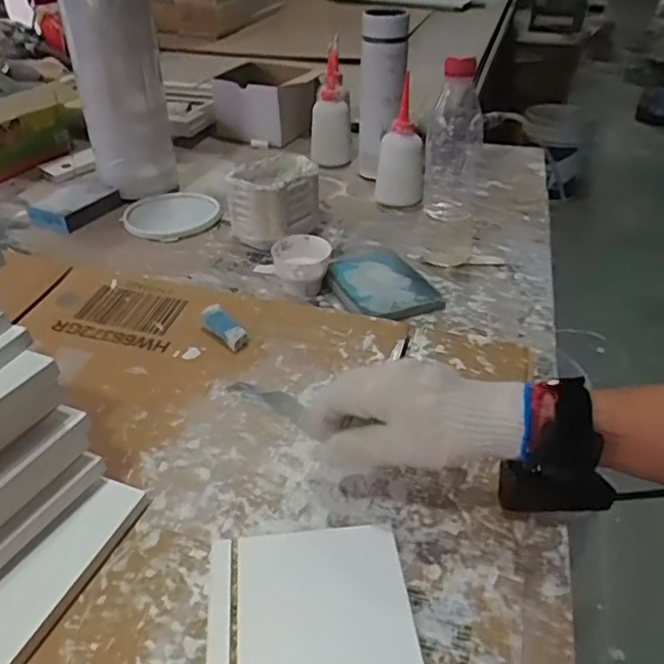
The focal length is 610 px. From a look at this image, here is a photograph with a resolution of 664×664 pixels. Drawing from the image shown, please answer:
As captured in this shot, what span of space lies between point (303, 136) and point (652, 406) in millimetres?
796

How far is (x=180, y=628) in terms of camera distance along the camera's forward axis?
0.366 meters

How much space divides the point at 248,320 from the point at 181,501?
216 mm

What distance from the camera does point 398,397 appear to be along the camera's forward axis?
1.259 feet

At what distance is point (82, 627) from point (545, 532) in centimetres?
30.6

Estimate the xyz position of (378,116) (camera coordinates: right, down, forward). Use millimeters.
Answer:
(66, -306, 864)

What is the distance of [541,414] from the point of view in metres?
0.367

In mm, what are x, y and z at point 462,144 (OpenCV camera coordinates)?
(147, -212, 685)

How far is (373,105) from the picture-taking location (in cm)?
85.1

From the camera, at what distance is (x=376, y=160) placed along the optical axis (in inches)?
35.78

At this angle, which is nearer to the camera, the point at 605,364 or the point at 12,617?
the point at 12,617

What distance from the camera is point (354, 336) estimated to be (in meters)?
0.587

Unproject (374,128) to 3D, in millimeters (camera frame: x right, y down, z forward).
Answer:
(62, -295, 880)

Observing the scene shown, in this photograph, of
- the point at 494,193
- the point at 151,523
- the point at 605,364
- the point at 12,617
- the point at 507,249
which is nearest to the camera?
the point at 12,617

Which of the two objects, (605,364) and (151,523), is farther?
(605,364)

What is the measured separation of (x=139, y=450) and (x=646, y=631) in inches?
42.71

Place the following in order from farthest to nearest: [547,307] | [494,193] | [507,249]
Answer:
1. [494,193]
2. [507,249]
3. [547,307]

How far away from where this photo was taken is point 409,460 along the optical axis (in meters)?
0.390

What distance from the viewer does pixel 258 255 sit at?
73.6cm

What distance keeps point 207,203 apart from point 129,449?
1.477 feet

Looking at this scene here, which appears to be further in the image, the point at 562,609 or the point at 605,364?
the point at 605,364

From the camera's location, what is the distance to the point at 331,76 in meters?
0.923

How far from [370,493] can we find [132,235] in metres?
0.498
